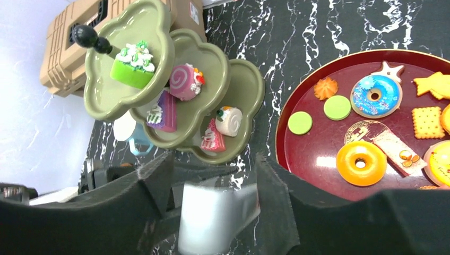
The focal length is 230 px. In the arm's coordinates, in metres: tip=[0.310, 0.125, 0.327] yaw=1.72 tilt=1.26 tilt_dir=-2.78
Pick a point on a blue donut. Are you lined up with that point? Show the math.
Blue donut: at (377, 93)
Where the gripper would land if lowered vertically: (313, 187)
Offset right in the image ~ 0.121 m
Offset up in the image ~ 0.139 m
Image right, in the arm's axes = (cos(yaw), sin(yaw)) = (cos(1.72), sin(1.72)) = (-0.149, 0.989)
Image up, in the arm's axes = (-sin(yaw), cos(yaw)) = (-0.989, -0.149)
Move = offset right * image right + offset up * image up = 0.121 * (-0.149, 0.989) + 0.139 * (-0.989, -0.149) = (-0.155, 0.099) m
New position = tip + move = (0.310, 0.125) + (-0.155, 0.099) = (0.155, 0.224) m
Length of the move = sqrt((-0.155)**2 + 0.099**2) = 0.184 m
Lined up (within 0.02 m)? 0.184 >= 0.02, so no
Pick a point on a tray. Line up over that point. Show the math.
Tray: at (306, 151)
Where the gripper would land if lowered vertically: (313, 187)
Offset right in the image ~ -0.004 m
Offset up in the image ~ 0.063 m
Image right, in the arm's axes = (cos(yaw), sin(yaw)) = (cos(1.72), sin(1.72)) = (-0.149, 0.989)
Image up, in the arm's axes = (-sin(yaw), cos(yaw)) = (-0.989, -0.149)
Move = offset right * image right + offset up * image up = -0.004 * (-0.149, 0.989) + 0.063 * (-0.989, -0.149) = (-0.062, -0.013) m
New position = tip + move = (0.310, 0.125) + (-0.062, -0.013) = (0.248, 0.112) m
Length of the move = sqrt((-0.062)**2 + (-0.013)**2) = 0.063 m
Lined up to begin with (within 0.02 m)? 0.063 >= 0.02, so no
